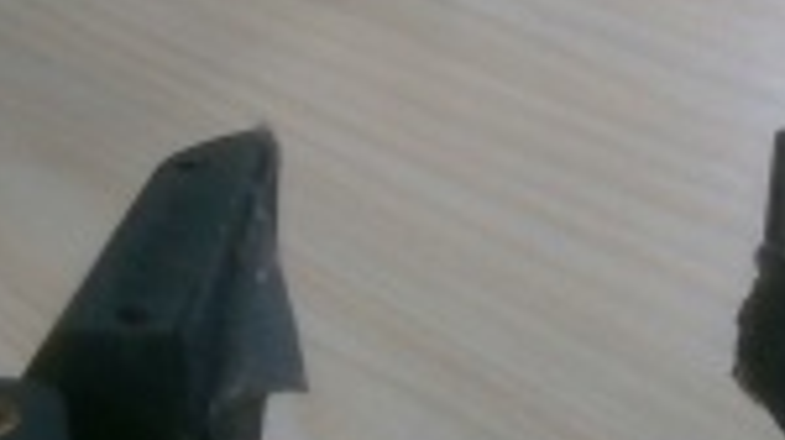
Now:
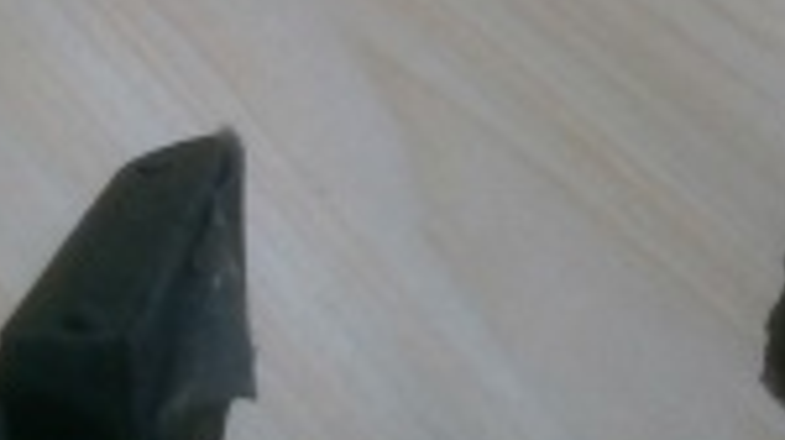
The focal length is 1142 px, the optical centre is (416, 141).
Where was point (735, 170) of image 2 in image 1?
[606, 365]
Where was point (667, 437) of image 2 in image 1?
out of view
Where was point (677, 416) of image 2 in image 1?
out of view
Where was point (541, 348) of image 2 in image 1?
out of view
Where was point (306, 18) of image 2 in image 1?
hidden
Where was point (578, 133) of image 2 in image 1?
[455, 357]
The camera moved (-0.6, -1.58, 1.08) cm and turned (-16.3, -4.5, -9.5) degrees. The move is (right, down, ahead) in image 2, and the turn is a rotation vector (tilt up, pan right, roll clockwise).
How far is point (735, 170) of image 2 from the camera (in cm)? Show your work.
In image 1: (606, 365)
Lens distortion: small
Corrected for the turn = (606, 365) rotated by (16.3, 4.5, 9.5) degrees = (682, 75)
Shift in y = 75 − 170 = -95 px
Pixels from centre = 75 − 141 = -66 px
Depth = (focal length × move down − pixels from centre × move ahead) ÷ shift = (1142 × (-1.58) − (-66) × 1.08) ÷ (-95) = (-1804.36 − (-71.28)) ÷ (-95) = -1733.08 ÷ (-95) = 18.2 cm
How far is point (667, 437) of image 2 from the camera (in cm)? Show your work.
In image 1: out of view, so can't triangulate
Depth ≈ 15.9 cm
